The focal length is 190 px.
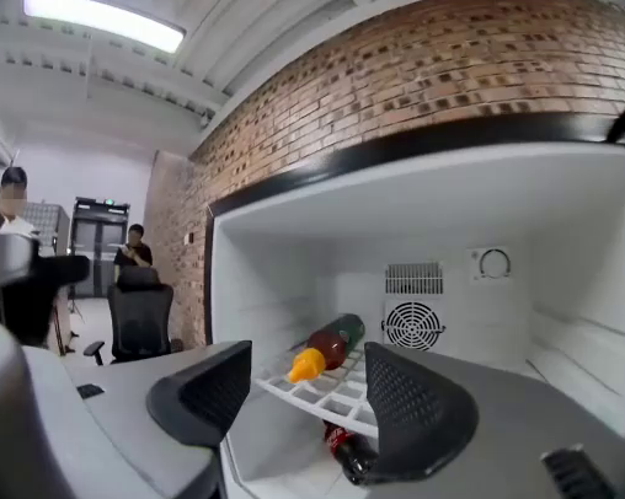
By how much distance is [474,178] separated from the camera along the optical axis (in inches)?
3.37

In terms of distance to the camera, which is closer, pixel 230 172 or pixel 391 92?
pixel 391 92

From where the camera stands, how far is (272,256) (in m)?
0.268

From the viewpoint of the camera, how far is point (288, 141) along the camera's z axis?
854 millimetres

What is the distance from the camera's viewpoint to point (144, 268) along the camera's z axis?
3.690 ft

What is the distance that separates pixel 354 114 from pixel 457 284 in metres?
0.725

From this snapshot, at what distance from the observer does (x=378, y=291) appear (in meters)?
0.297

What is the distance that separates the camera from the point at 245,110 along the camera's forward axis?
117.2 centimetres

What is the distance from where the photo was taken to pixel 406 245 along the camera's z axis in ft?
0.902

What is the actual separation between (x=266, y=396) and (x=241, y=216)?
25.3 centimetres

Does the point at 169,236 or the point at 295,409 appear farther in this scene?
the point at 169,236

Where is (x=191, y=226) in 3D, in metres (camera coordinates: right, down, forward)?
(-1.144, -0.214, 1.568)

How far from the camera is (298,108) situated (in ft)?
2.744

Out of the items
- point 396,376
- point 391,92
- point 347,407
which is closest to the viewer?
point 396,376

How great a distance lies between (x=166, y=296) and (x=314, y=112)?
157.9cm

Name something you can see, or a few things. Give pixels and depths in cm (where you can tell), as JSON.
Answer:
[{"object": "cola bottle", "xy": [350, 454]}, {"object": "yellow cap", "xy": [306, 365], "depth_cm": 18.0}]

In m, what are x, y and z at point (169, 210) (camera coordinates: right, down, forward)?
(-2.054, -0.555, 2.249)

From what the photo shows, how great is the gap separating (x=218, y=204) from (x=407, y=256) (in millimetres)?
278
